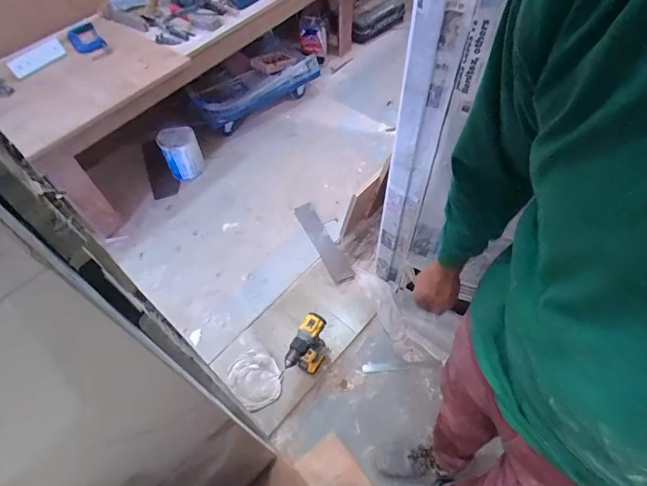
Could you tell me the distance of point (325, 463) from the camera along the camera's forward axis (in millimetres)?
1172

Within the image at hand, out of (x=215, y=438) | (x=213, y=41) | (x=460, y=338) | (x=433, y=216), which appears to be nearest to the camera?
(x=460, y=338)

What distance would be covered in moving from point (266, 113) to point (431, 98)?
125.6 centimetres

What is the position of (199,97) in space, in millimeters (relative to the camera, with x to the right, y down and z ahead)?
(-510, -599, 1600)

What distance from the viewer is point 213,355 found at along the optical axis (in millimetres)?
1338

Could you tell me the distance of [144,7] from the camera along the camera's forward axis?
56.53 inches

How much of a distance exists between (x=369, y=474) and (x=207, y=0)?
1.69 m

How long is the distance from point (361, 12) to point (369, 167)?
91.9 cm

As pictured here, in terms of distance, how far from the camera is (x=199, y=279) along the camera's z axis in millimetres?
1579

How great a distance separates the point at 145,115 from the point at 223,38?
1.357ft

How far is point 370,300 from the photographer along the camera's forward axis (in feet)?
4.68

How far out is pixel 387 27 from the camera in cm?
233.5

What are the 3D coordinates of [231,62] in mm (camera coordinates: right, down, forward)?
(-380, -744, 1610)

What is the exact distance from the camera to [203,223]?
5.380ft

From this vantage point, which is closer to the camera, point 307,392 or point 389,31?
point 307,392

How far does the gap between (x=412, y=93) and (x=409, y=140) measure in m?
0.11

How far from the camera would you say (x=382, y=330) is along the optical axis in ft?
4.54

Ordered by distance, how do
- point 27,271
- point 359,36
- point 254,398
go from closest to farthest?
1. point 27,271
2. point 254,398
3. point 359,36

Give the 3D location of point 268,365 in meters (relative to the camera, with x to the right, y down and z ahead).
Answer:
(-0.185, 0.413, 1.313)

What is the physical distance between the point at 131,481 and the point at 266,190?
130.4cm

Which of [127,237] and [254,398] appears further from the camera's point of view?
[127,237]

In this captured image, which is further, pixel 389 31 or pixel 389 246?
pixel 389 31

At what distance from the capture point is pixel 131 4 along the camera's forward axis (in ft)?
4.71
